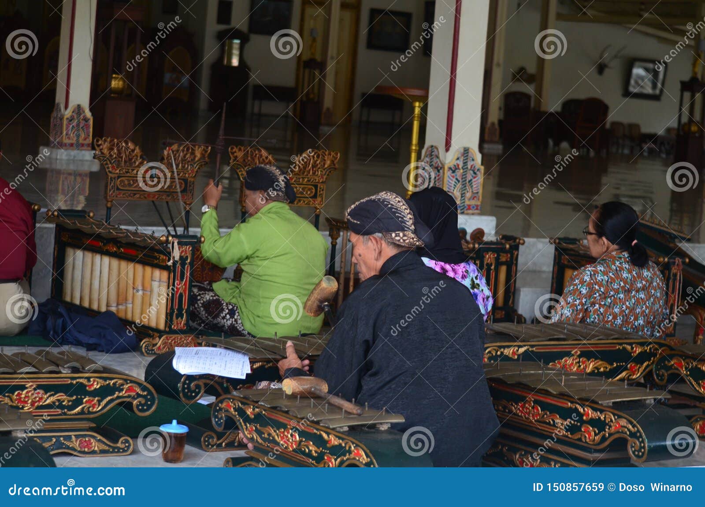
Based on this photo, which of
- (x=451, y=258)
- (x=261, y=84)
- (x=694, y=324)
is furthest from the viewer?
(x=261, y=84)

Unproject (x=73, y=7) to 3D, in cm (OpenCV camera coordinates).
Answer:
(-277, -245, 1012)

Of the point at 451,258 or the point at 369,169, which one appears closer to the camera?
the point at 451,258

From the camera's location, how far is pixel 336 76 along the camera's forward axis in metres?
19.5

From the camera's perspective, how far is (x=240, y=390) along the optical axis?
2996mm

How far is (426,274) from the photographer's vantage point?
275 centimetres

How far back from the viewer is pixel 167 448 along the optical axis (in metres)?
3.42

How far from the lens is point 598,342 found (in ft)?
12.9

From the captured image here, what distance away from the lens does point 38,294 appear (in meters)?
5.84

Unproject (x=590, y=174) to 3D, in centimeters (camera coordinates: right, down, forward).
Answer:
(304, -100, 1299)

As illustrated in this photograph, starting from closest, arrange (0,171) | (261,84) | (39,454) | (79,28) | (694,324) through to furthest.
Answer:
(39,454) → (694,324) → (0,171) → (79,28) → (261,84)

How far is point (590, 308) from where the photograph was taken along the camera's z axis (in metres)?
4.40

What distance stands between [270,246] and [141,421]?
120 cm

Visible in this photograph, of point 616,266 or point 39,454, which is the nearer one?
point 39,454

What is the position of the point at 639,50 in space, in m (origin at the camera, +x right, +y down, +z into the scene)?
(5.78, -4.09, 20.50)

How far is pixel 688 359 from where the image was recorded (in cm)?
413

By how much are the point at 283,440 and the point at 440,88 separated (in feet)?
15.2

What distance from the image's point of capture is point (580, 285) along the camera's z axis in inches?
173

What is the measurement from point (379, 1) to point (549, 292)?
1396cm

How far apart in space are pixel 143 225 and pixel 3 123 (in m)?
7.42

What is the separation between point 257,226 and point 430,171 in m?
2.52

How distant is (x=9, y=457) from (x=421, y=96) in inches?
167

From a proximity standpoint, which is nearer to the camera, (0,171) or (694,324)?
(694,324)
